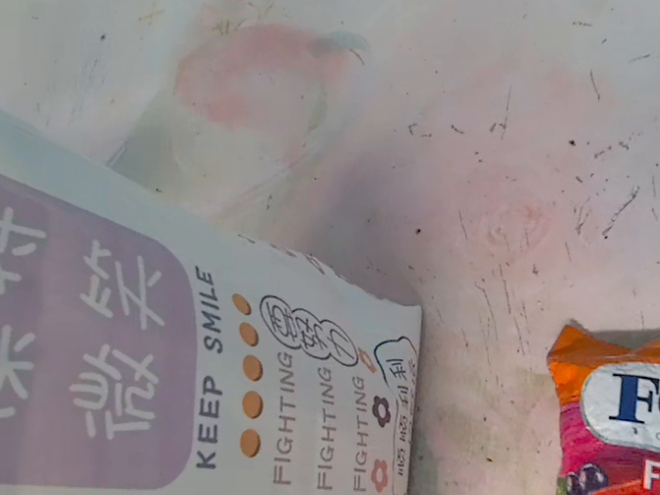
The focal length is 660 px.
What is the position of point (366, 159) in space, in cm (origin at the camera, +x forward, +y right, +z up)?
(41.7, 2.6, 4.9)

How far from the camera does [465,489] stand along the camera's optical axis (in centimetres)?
31.5

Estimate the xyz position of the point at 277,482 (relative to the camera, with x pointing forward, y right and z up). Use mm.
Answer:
(222, -16, -74)

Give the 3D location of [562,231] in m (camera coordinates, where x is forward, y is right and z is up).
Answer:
(0.328, 0.120, 0.006)

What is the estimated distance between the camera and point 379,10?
0.450 m

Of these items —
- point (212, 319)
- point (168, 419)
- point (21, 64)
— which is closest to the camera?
point (168, 419)

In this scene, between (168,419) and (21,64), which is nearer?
(168,419)

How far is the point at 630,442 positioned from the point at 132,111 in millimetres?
461

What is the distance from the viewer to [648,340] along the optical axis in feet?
0.942

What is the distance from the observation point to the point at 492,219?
353mm

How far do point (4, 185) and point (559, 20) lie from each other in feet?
0.987

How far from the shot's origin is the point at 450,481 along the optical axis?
0.321 meters

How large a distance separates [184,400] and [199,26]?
415mm

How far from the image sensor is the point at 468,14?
0.406 m

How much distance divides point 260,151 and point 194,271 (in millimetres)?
262

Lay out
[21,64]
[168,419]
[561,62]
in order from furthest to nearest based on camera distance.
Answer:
1. [21,64]
2. [561,62]
3. [168,419]

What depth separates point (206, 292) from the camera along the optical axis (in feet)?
0.726

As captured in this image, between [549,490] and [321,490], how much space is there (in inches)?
4.69

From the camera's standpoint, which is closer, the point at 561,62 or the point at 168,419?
the point at 168,419

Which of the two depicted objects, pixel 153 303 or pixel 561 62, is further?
pixel 561 62

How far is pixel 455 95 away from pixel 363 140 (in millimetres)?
64

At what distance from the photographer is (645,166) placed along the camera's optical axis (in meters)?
0.313

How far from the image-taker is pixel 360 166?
417 millimetres
